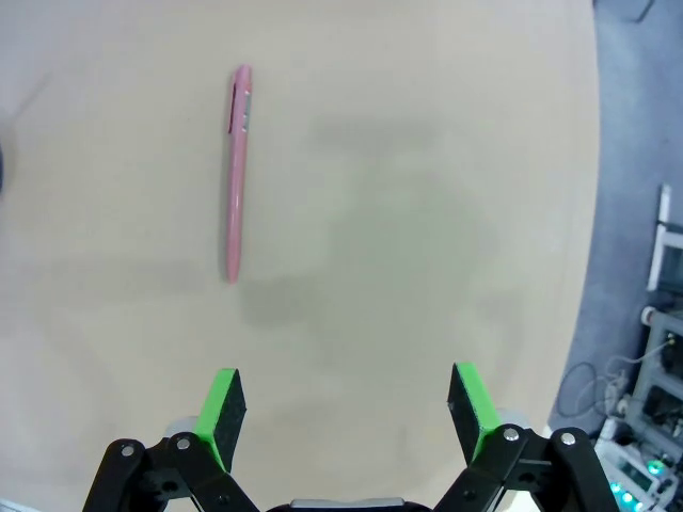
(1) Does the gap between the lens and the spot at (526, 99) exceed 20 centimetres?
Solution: yes
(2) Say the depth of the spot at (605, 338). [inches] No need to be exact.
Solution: 60 inches
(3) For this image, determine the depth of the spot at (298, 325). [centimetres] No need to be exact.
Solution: 27 centimetres
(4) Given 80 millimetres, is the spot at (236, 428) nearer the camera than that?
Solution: no
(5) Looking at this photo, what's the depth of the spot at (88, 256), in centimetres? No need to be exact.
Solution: 23 centimetres
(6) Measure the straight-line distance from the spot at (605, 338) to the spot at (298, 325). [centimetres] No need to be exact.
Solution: 184 centimetres
